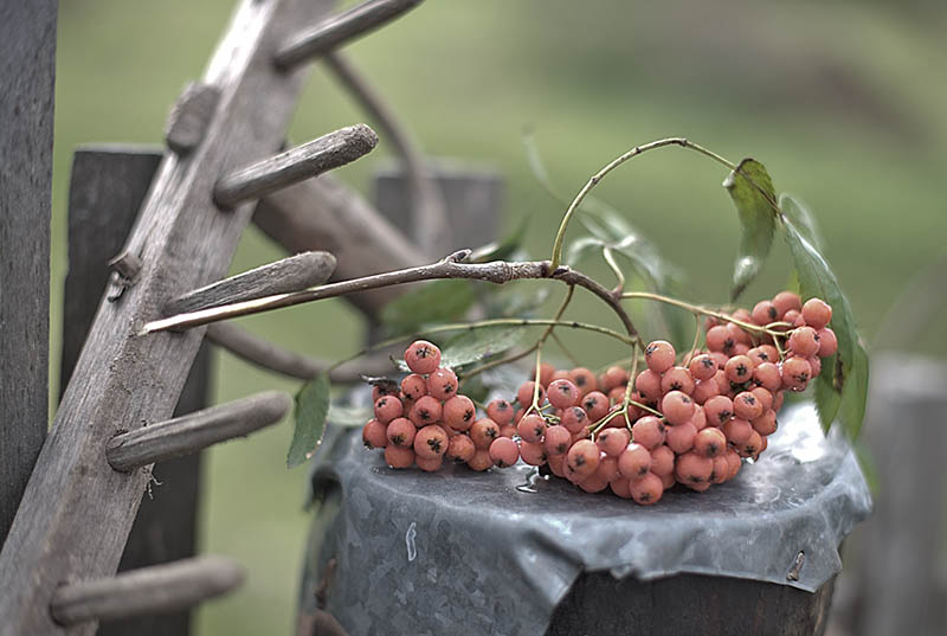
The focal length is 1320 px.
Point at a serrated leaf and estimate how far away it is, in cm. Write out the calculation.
Location: (844, 332)
Endpoints: (790, 220), (854, 438)
Apparent span = sqrt((854 - 790)^2 + (438 - 220)^2) = 227 px
Real span ≈ 6.7 cm
Depth = focal length * real span / apparent span = 1320 * 6.7 / 227 = 39.0 cm
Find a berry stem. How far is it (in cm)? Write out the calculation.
Location: (611, 168)
Endpoints: (556, 232), (691, 142)
Apparent span = sqrt((691 - 556)^2 + (232 - 142)^2) = 162 px
Real span ≈ 4.5 cm
Depth = focal length * real span / apparent span = 1320 * 4.5 / 162 = 36.7 cm
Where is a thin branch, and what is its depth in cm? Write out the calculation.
Location: (401, 278)
Endpoints: (139, 332), (614, 296)
Apparent span = sqrt((614 - 139)^2 + (332 - 296)^2) = 476 px
Real span ≈ 13.0 cm
Depth = focal length * real span / apparent span = 1320 * 13.0 / 476 = 36.1 cm
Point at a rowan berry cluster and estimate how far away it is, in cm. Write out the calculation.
Location: (614, 412)
Endpoints: (366, 444), (835, 352)
Apparent span = sqrt((835 - 366)^2 + (444 - 352)^2) = 478 px
Real span ≈ 13.3 cm
Depth = focal length * real span / apparent span = 1320 * 13.3 / 478 = 36.7 cm
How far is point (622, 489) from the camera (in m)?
0.359
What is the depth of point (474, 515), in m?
0.351
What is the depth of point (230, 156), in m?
0.451
